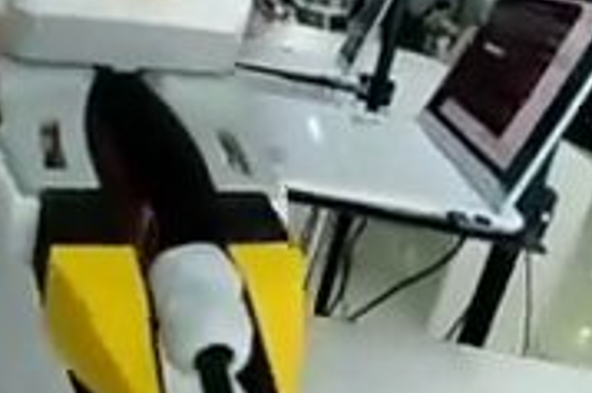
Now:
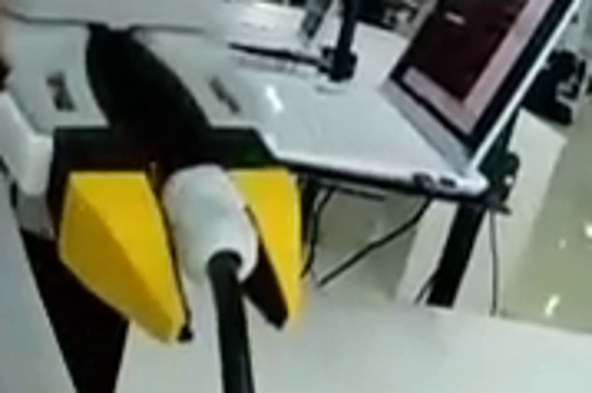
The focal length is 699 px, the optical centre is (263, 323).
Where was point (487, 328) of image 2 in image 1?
[517, 369]
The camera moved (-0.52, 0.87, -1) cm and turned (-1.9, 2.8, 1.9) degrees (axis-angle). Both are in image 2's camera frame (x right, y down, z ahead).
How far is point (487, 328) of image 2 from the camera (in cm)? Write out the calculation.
In image 1: (517, 369)
Lens distortion: too large to triangulate
Depth ≈ 70.3 cm
